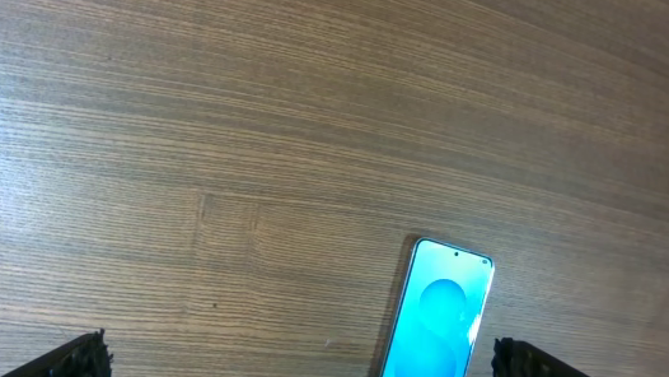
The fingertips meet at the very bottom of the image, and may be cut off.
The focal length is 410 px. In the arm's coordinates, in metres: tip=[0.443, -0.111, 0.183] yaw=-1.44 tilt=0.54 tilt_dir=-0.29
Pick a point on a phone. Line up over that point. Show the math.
Phone: at (449, 277)
Where the gripper would land: (240, 269)
Gap right in the image ≈ 0.158 m
Gap up in the image ≈ -0.008 m
Image right, in the arm's axes = (cos(yaw), sin(yaw)) = (cos(-1.44), sin(-1.44)) = (0.130, -0.991)
Image up, in the arm's axes = (-sin(yaw), cos(yaw)) = (0.991, 0.130)
Move = gap right · image right + gap up · image up = 0.158 · (0.130, -0.991) + (-0.008) · (0.991, 0.130) = (0.013, -0.158) m
Goal = tip + move = (0.443, -0.111) + (0.013, -0.158) = (0.456, -0.269) m
Length of the move = √(0.013² + (-0.158)²) = 0.159 m
Lined up before the move (within 0.02 m)? 0.159 ≥ 0.02, so no
